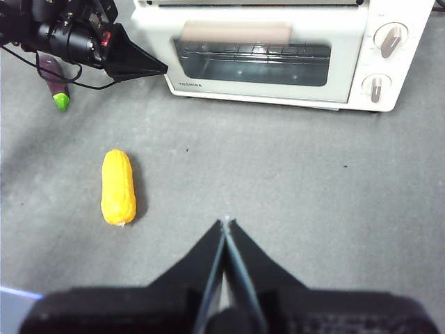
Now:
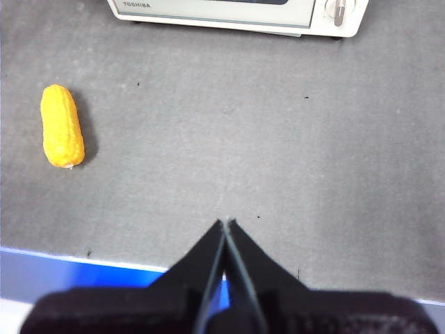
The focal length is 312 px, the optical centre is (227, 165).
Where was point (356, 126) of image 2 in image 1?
[397, 197]
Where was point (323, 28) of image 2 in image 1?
[361, 103]
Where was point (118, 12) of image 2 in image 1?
[174, 89]
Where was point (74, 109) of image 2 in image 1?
[130, 171]
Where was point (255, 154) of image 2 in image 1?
[294, 220]
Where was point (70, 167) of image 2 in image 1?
[122, 225]
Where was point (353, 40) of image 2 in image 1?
[390, 114]
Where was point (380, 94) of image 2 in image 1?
[420, 166]
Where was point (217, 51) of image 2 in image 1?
[259, 121]
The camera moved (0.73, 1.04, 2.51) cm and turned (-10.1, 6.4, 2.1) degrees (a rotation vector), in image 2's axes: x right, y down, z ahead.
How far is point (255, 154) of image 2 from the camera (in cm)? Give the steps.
Same point in image 1: (294, 220)
Lens distortion: small
Corrected for the turn = (294, 220) rotated by (10.1, -6.4, -2.1) degrees = (258, 162)
Shift in y = 162 - 154 = 8 px, too small to triangulate
Depth by eye: about 41.2 cm
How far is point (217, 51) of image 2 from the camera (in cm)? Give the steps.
Same point in image 1: (259, 121)
Lens distortion: small
Corrected for the turn = (259, 121) rotated by (10.1, -6.4, -2.1) degrees = (222, 63)
Shift in y = 63 - 51 = 12 px
Pixels from centre = 63 - 165 = -102 px
Depth = (focal length * move down - pixels from centre * move ahead) / shift = (312 * 1.04 - (-102) * 2.51) / 12 = (324.48 - (-256.02)) / 12 = 580.5 / 12 = 48.4 cm
